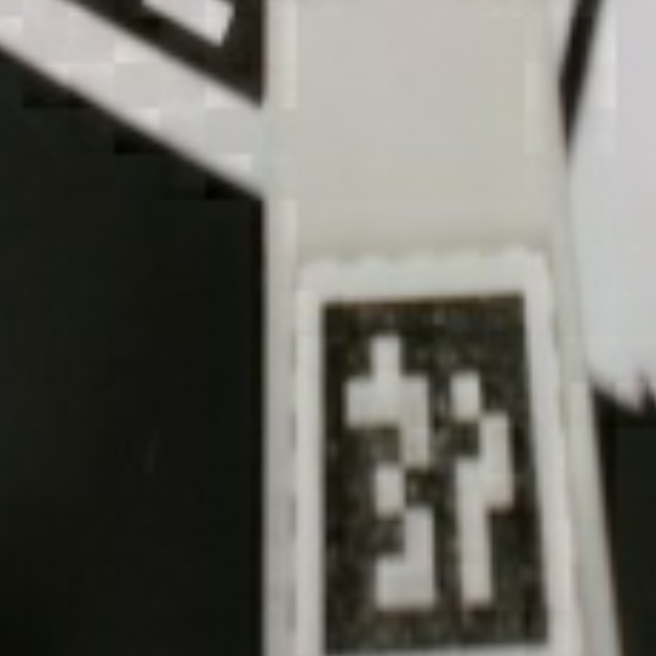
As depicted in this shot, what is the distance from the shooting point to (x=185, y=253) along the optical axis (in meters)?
0.17

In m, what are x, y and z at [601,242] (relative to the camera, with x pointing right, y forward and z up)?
(0.052, 0.169, 0.009)

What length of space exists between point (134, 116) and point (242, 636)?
0.219 feet

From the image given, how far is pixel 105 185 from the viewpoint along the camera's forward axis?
18.1 cm

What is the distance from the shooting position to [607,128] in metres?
0.18

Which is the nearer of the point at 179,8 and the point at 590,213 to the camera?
the point at 590,213

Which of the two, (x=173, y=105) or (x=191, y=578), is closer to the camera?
(x=191, y=578)

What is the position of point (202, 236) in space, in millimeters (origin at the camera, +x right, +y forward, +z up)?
(-24, 176, 10)

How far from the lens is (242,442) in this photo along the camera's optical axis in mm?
163

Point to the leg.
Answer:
(436,442)

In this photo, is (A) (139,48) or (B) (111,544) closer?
(B) (111,544)

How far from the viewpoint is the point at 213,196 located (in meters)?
0.18

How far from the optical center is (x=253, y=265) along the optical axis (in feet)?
0.57

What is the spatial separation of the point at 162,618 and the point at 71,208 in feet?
0.17

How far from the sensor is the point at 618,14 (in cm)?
18.4

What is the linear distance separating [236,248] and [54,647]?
5.2cm

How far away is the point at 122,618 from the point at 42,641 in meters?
0.01

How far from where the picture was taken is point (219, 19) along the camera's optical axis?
0.19 m
